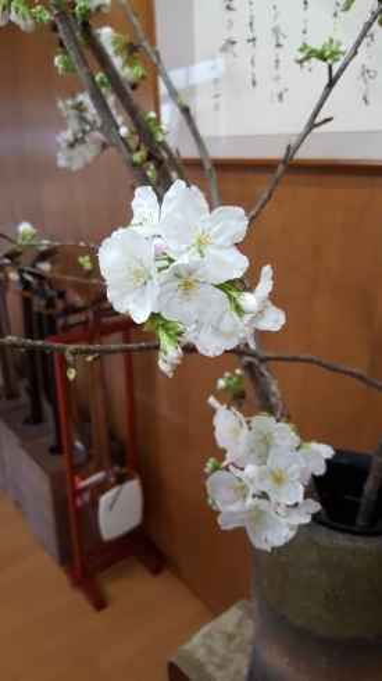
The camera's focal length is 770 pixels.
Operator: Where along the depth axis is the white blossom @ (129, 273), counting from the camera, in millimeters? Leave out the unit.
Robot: 318
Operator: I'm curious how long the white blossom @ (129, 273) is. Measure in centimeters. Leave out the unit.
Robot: 3.9
